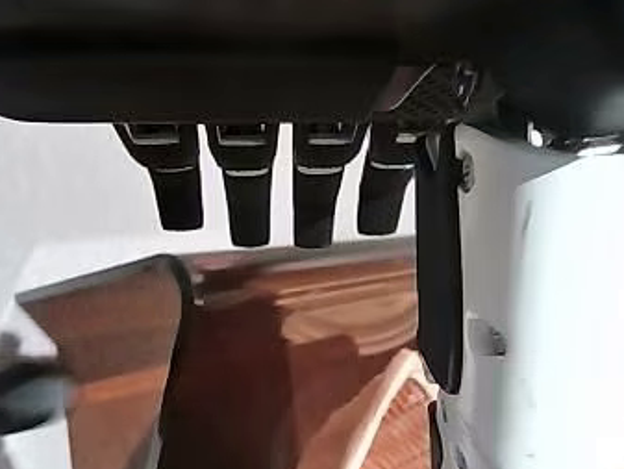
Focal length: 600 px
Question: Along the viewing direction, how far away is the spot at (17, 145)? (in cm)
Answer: 65.2 cm.

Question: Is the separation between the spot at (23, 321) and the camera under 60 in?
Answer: Yes.

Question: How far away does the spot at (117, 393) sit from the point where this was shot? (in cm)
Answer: 62.2 cm.

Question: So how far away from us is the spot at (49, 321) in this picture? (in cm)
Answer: 60.5 cm.

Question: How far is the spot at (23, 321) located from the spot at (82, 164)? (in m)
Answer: 0.199 m.

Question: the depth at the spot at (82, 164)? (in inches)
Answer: 27.2 in.

